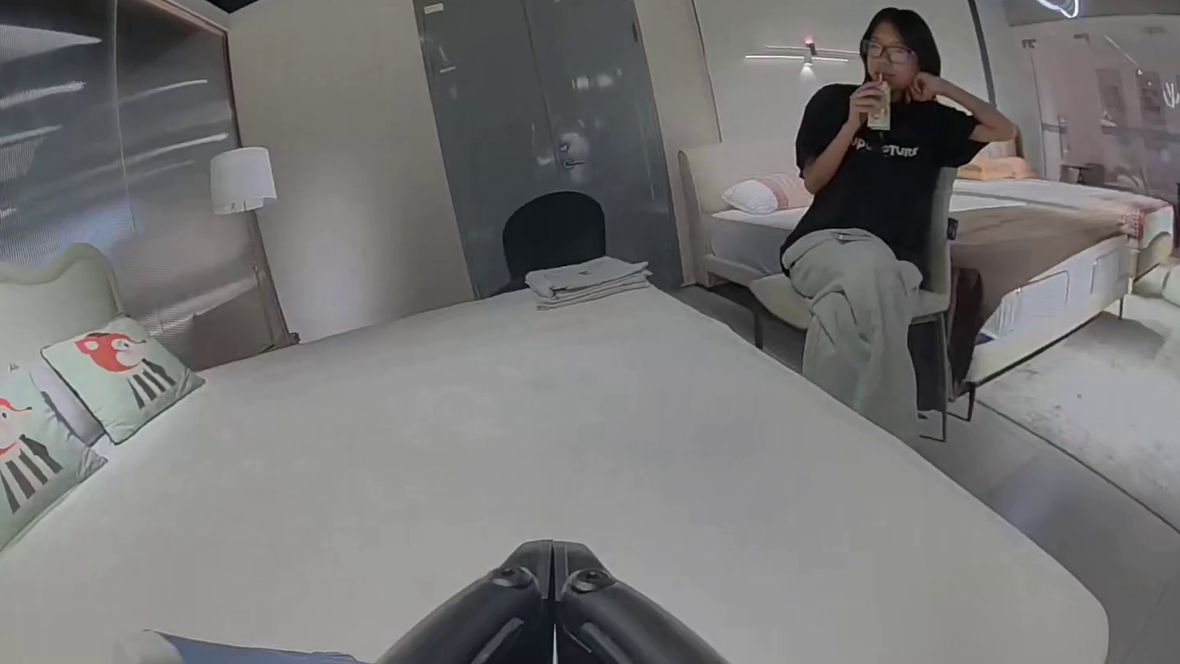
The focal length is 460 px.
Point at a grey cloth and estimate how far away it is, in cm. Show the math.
Position in the image: (579, 282)
Opposite edges: (534, 291), (646, 268)
Span in pixels = sqrt((646 - 534)**2 + (291 - 268)**2) = 114 px
True span ~ 29.8 cm
Depth = focal length * true span / span in pixels = 460 * 29.8 / 114 = 120.2 cm
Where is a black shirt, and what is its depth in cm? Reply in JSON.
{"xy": [881, 188], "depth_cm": 95.1}
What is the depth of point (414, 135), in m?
2.612
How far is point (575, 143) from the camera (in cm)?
277.6
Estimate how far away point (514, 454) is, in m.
0.530
